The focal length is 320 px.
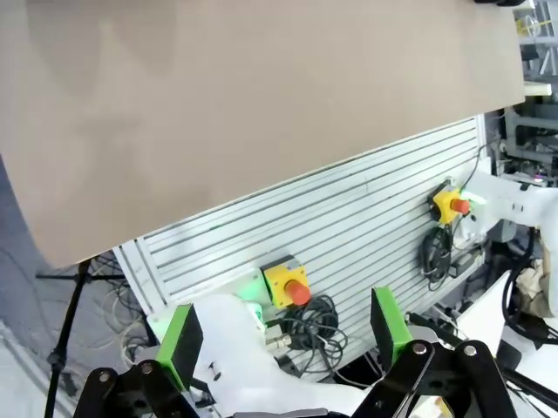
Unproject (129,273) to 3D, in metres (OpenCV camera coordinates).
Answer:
(-0.271, 0.105, 0.518)

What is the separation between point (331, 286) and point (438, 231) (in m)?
0.362

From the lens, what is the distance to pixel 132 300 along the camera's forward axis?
1.274 metres

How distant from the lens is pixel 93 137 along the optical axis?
32.3cm

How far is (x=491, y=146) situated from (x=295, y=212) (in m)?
2.239

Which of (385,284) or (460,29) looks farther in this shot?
(385,284)

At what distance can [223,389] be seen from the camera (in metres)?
0.398

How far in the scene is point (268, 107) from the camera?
40.7cm

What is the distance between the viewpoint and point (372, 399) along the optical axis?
2.99 inches

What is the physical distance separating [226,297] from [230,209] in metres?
0.168

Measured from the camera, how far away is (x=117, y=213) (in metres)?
0.360

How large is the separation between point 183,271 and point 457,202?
672mm

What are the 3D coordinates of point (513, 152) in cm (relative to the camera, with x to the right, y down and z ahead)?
(193.6, -51.1, 207.7)

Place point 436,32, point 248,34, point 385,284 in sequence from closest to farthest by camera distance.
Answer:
point 248,34, point 436,32, point 385,284

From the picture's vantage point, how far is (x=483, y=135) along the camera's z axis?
0.849 meters

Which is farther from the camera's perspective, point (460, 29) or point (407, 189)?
point (407, 189)

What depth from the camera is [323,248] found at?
2.234 ft

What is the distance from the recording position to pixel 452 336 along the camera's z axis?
0.584m

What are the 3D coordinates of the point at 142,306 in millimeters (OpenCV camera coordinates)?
(-260, 173, 541)

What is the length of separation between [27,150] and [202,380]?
425 millimetres

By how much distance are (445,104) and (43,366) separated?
6.281 feet

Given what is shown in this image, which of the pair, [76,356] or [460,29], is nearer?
[460,29]

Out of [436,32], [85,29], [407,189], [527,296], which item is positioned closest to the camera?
[85,29]
